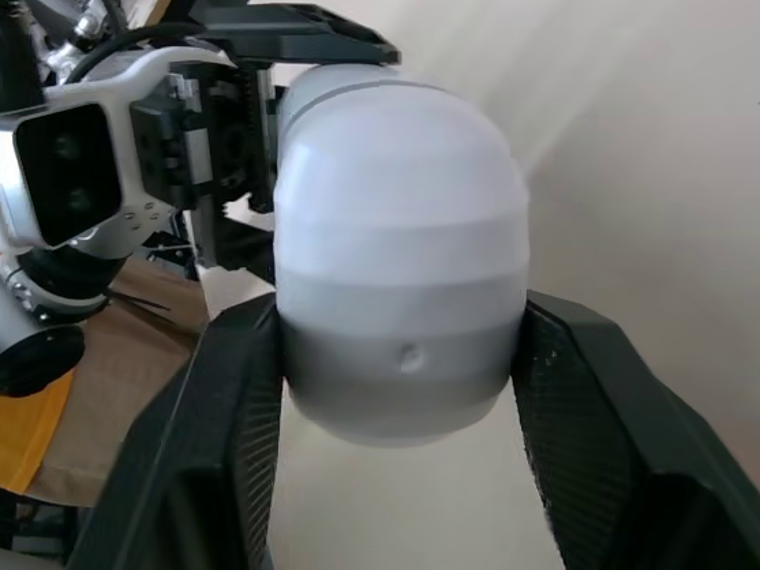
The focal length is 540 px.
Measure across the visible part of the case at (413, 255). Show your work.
True size ≈ 4.0 cm
Endpoints: (276, 255), (528, 255)
Size in pixels = 528 − 276 = 252 px
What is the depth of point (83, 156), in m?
0.17
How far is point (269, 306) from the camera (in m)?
0.09
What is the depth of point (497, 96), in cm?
24.2
